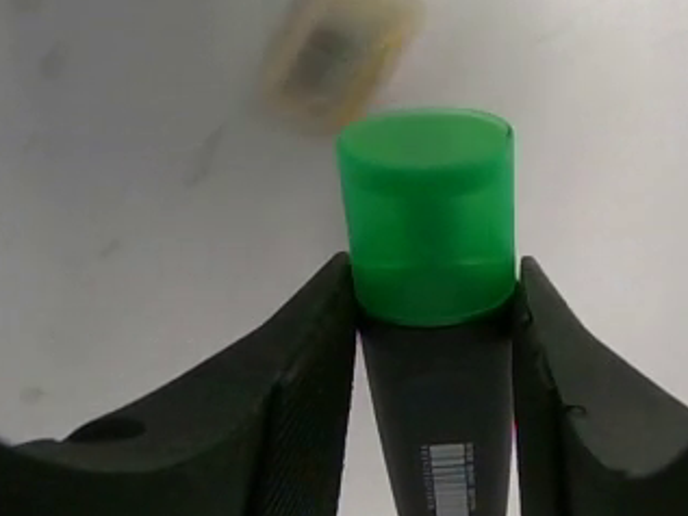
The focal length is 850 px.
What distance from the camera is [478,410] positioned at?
147mm

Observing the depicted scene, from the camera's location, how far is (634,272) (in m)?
0.223

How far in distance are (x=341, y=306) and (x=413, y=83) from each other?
8.6 cm

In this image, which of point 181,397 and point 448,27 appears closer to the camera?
point 181,397

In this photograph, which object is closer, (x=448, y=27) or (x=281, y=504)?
(x=281, y=504)

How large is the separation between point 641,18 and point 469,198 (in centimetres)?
9.6

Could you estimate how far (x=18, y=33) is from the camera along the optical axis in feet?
0.648

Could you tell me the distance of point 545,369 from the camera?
3.75 inches

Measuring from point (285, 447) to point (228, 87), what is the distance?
12.7 centimetres

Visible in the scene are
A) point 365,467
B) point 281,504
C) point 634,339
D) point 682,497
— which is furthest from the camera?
point 365,467

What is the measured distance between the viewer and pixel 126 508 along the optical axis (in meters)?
0.053

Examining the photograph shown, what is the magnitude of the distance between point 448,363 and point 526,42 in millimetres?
89

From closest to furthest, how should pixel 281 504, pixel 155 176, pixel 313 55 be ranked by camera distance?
pixel 281 504 < pixel 313 55 < pixel 155 176

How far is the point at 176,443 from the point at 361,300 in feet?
0.209

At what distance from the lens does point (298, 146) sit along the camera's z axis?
0.684ft

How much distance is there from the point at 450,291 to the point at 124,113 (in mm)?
110

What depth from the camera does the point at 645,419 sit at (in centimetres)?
7.9

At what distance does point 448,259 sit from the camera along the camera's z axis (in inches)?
4.90

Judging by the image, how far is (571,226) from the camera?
21.7cm

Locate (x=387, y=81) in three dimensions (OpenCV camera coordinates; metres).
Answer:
(0.010, -0.041, 0.198)

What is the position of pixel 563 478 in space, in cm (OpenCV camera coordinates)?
(1.7, 1.7, 6.5)

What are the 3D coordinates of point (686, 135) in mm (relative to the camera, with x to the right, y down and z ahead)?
(85, -30, 201)

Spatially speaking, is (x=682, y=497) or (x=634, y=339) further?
(x=634, y=339)
